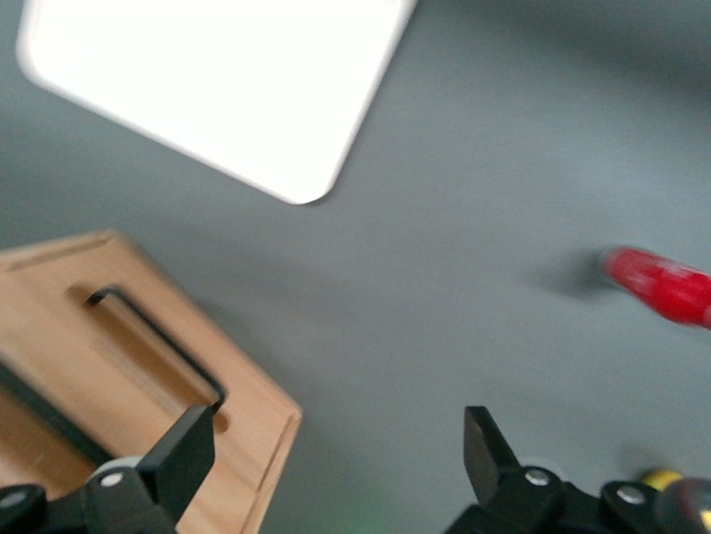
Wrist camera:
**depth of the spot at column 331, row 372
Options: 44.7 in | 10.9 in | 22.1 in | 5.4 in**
22.1 in

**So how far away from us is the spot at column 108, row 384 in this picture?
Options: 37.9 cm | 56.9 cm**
37.9 cm

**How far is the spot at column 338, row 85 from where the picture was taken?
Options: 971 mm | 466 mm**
466 mm

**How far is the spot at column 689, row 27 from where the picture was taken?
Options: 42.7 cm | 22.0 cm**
42.7 cm

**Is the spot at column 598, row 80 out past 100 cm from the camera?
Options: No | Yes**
No

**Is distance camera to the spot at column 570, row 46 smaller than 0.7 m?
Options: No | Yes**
Yes

